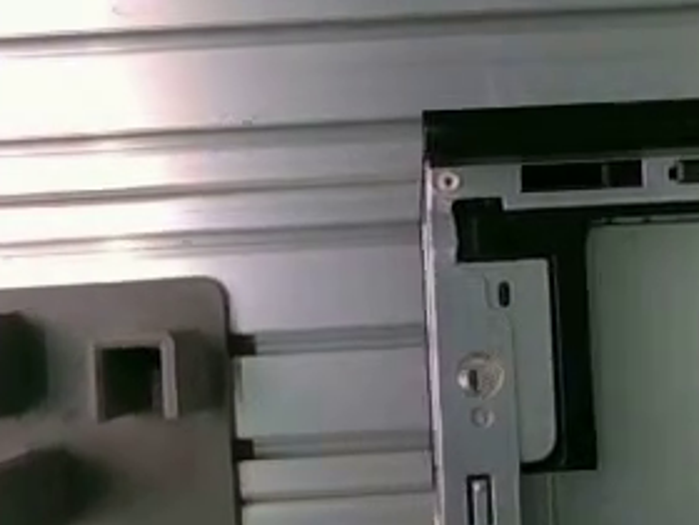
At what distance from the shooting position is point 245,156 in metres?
0.387

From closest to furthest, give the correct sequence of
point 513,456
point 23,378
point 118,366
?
point 513,456 → point 118,366 → point 23,378

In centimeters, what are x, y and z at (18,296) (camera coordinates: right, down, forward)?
(-12.4, 1.3, 38.6)

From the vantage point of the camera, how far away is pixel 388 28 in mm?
385

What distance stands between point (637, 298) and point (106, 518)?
24.0cm

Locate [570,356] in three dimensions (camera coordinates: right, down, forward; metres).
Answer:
(0.047, 0.020, 0.209)

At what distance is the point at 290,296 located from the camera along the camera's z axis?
383mm

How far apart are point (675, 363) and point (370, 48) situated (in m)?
0.208

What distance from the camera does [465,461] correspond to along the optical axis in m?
0.207

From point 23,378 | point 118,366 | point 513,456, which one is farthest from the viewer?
point 23,378

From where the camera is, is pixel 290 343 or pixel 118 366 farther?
pixel 290 343

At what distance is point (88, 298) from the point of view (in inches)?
15.10

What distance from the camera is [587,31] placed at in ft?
1.249

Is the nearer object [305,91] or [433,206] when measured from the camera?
[433,206]

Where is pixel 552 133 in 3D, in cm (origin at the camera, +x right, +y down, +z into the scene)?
(4.4, -2.7, 21.0)

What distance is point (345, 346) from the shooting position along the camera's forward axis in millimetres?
381

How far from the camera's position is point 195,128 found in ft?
1.275

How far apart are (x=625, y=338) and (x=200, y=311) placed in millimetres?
201

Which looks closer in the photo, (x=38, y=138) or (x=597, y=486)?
(x=597, y=486)

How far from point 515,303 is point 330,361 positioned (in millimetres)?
180

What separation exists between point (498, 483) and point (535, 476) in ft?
0.050

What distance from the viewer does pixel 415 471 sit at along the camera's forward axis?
37.7cm

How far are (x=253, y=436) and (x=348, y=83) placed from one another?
0.140 metres
